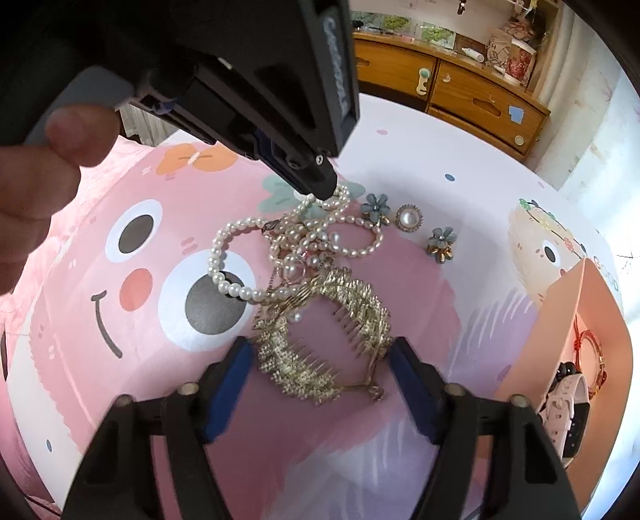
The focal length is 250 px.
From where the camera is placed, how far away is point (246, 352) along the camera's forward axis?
104mm

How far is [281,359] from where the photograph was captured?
12.0cm

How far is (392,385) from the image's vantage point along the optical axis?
116 mm

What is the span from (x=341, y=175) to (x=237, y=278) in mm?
118

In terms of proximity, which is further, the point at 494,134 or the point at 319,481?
the point at 494,134

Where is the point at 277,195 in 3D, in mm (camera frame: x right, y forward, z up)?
(-34, 180, 62)

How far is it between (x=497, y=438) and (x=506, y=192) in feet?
0.806

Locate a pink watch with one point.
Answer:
(567, 407)

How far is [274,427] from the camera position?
10.5cm

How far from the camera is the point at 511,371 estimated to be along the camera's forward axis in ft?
0.373

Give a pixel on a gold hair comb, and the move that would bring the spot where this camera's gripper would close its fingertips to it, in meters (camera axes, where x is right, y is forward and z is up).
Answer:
(324, 340), offset (0.001, -0.001, 0.001)

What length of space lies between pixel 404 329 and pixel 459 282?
54 millimetres

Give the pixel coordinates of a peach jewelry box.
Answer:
(603, 339)

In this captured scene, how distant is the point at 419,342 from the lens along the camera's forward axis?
12.7 centimetres

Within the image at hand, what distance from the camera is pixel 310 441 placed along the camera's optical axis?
0.102 metres

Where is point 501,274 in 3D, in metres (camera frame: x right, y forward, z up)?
(0.136, 0.148, 0.000)

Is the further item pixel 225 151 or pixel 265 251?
pixel 225 151

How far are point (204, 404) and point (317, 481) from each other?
0.076 m

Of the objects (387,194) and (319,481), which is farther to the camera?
(387,194)

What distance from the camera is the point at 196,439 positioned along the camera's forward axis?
0.051 m
